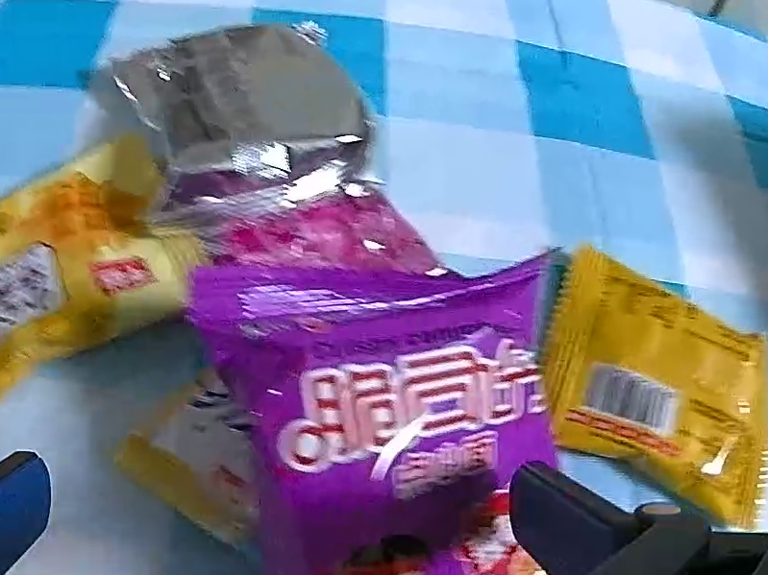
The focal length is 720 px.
If the two objects were actually the same size, which would look bigger in the image, the silver packet at column 253, row 121 or the purple noodle-snack packet at column 391, row 394? Return JSON.
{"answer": "the purple noodle-snack packet"}

Which horizontal direction in the camera image points from the purple noodle-snack packet at column 391, row 394 toward the yellow packet at column 648, row 381: left or right? Return JSON.
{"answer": "right"}

If this photo were flipped horizontally, left to right, would the yellow packet at column 648, row 381 be on the left or right side of the purple noodle-snack packet at column 391, row 394? Return JSON.
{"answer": "left"}

In normalised coordinates running from -1 at the right edge to +1 at the left edge, is the silver packet at column 253, row 121's horizontal coordinate negative or positive? Return JSON.
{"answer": "positive"}

